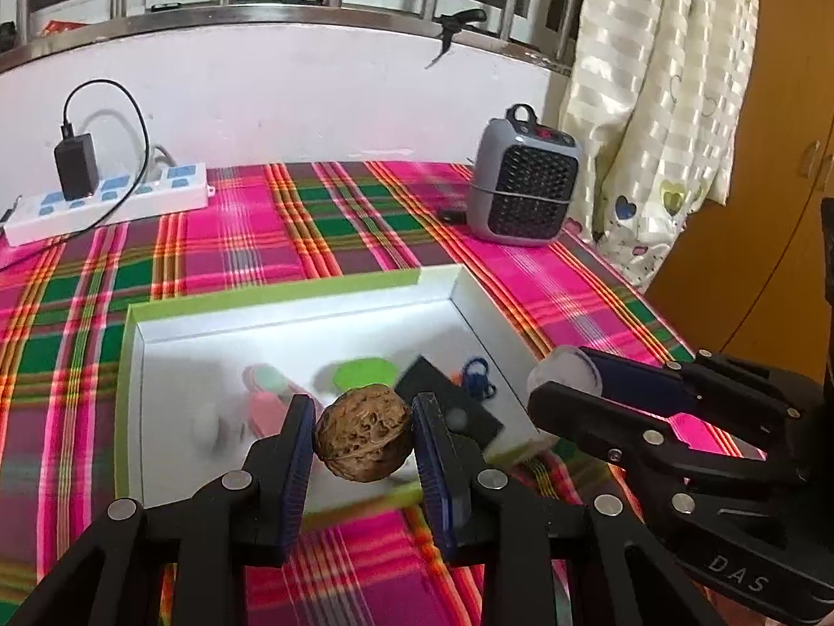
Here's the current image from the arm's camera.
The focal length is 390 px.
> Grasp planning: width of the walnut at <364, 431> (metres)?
0.030 m
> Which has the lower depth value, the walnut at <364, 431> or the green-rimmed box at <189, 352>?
the walnut
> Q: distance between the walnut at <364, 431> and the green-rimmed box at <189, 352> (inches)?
6.9 in
